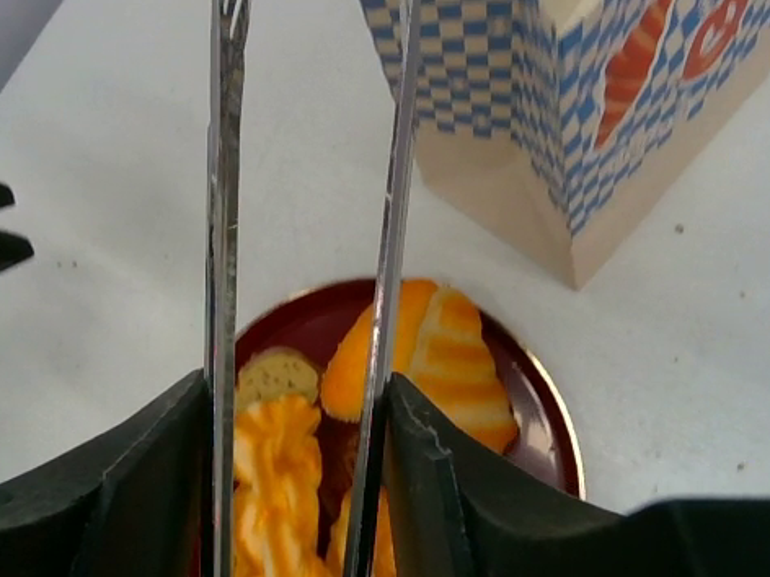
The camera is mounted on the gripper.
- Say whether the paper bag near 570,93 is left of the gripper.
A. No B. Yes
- A
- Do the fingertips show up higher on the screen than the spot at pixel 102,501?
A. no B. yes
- B
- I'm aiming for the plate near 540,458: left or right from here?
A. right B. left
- A
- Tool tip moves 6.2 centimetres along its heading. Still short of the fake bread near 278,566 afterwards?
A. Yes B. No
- B
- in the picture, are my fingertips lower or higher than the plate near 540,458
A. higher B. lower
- A
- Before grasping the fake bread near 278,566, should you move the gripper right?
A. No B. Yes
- A
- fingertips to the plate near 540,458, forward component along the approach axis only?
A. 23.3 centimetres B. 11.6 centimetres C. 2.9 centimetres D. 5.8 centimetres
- B
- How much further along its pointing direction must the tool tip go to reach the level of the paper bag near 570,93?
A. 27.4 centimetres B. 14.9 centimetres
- B
